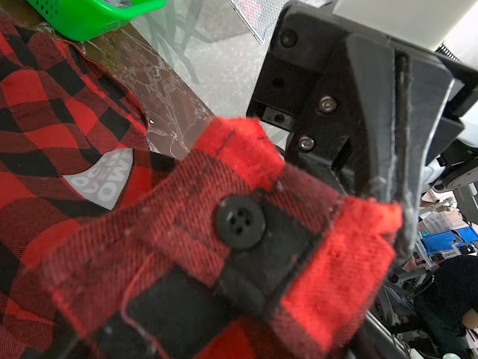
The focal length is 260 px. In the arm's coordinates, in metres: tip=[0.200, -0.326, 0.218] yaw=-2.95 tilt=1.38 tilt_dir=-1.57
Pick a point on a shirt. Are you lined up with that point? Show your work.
Shirt: at (5, 253)
Going straight down, the gripper lands at: (221, 312)
Gap right in the picture ≈ -0.060 m
Gap up in the picture ≈ 0.062 m
Picture right, in the arm's axes = (cos(yaw), sin(yaw)) = (cos(-2.95), sin(-2.95)) = (-0.982, -0.190)
Picture up, in the arm's axes = (-sin(yaw), cos(yaw)) = (0.190, -0.982)
Move = gap right · picture right + gap up · picture up = -0.060 · (-0.982, -0.190) + 0.062 · (0.190, -0.982) = (0.071, -0.049) m
Target = tip + move = (0.200, -0.326) + (0.071, -0.049) = (0.271, -0.375) m
Distance to move = √(0.071² + (-0.049)²) = 0.086 m
Lined up (within 0.02 m)? 0.086 ≥ 0.02, so no
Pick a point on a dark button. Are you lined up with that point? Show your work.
Dark button: at (241, 224)
Going straight down, the gripper lands at: (221, 312)
Gap right in the picture ≈ -0.030 m, after correcting for the viewing angle (in raw pixels, the point is right of the landing spot)
Gap up in the picture ≈ 0.002 m
Picture right, in the arm's axes = (cos(yaw), sin(yaw)) = (cos(-2.95), sin(-2.95)) = (-0.982, -0.190)
Picture up, in the arm's axes = (-sin(yaw), cos(yaw)) = (0.190, -0.982)
Move = gap right · picture right + gap up · picture up = -0.030 · (-0.982, -0.190) + 0.002 · (0.190, -0.982) = (0.030, 0.004) m
Target = tip + move = (0.200, -0.326) + (0.030, 0.004) = (0.230, -0.322) m
Distance to move = √(0.030² + 0.004²) = 0.030 m
Lined up (within 0.02 m)? 0.030 ≥ 0.02, so no
